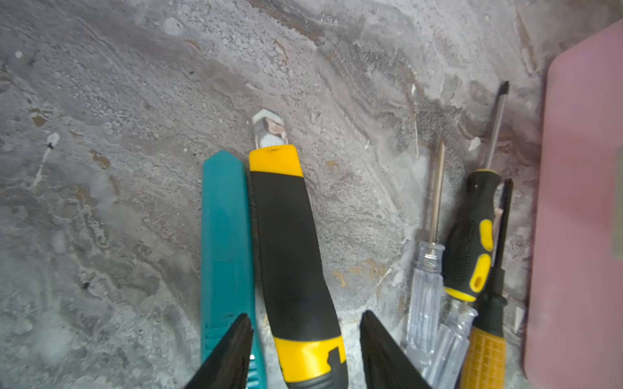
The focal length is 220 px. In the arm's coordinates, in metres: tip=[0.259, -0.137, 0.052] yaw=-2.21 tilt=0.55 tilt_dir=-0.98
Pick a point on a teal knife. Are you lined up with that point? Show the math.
Teal knife: pixel (224, 236)
Going straight down, the gripper lands at: (292, 299)
Error right in the picture ~ -0.037 m
Error up in the picture ~ 0.033 m
Picture right, in the arm's axes = (cos(yaw), sin(yaw)) = (cos(-2.21), sin(-2.21)) = (-0.597, -0.803)
Picture up, in the arm's axes = (-sin(yaw), cos(yaw)) = (0.803, -0.597)
Move = error right * picture right + error up * picture up = -0.037 * (-0.597, -0.803) + 0.033 * (0.803, -0.597) = (0.049, 0.010) m
Goal = tip + move = (0.259, -0.137) + (0.049, 0.010) = (0.308, -0.127) m
Length of the move = sqrt(0.049**2 + 0.010**2) = 0.050 m
Lined up (within 0.02 m)? 0.050 >= 0.02, so no
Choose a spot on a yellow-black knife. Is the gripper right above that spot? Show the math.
Yellow-black knife: pixel (293, 256)
Going straight down, the gripper lands at: (292, 299)
Error right in the picture ~ 0.001 m
Error up in the picture ~ 0.022 m
Picture right, in the arm's axes = (cos(yaw), sin(yaw)) = (cos(-2.21), sin(-2.21)) = (-0.597, -0.803)
Picture up, in the arm's axes = (-sin(yaw), cos(yaw)) = (0.803, -0.597)
Move = error right * picture right + error up * picture up = 0.001 * (-0.597, -0.803) + 0.022 * (0.803, -0.597) = (0.017, -0.014) m
Goal = tip + move = (0.259, -0.137) + (0.017, -0.014) = (0.276, -0.151) m
Length of the move = sqrt(0.017**2 + (-0.014)**2) = 0.022 m
Lined up (within 0.02 m)? 0.022 >= 0.02, so no
